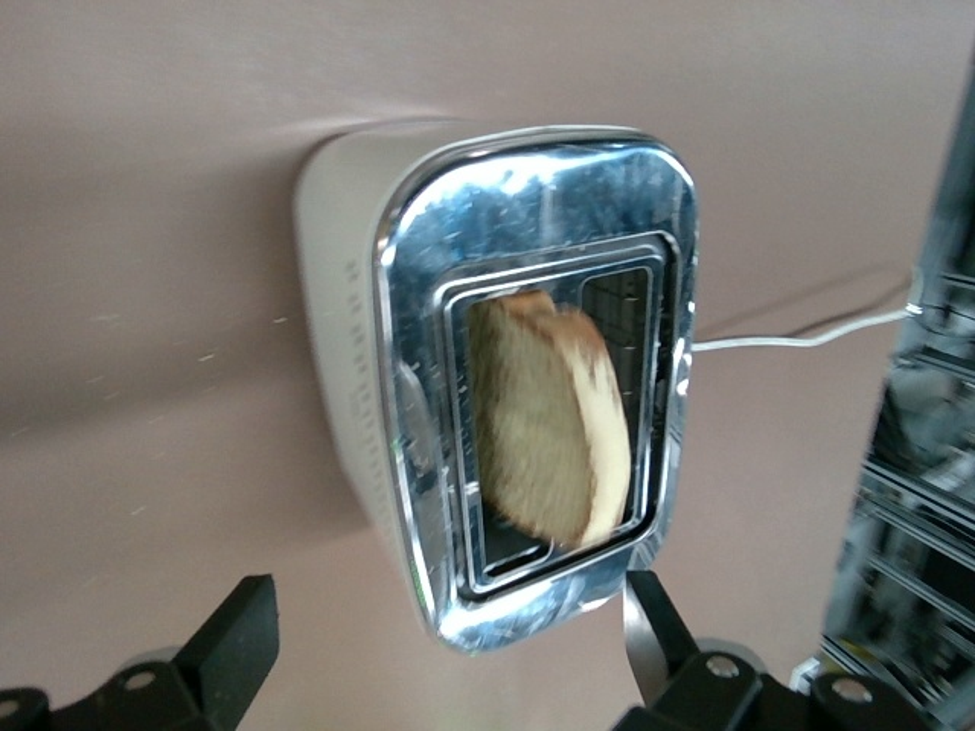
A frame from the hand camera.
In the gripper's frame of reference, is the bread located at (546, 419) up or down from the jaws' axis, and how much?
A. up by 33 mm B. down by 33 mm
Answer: A.
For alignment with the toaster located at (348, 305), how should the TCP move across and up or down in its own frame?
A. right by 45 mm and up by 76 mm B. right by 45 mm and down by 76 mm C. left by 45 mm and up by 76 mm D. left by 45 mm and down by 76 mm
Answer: C.
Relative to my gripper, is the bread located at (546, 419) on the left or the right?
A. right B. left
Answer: A.
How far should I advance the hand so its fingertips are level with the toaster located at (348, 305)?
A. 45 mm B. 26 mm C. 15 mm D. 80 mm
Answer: D.
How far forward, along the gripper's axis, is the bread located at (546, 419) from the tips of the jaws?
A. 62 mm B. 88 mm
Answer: A.
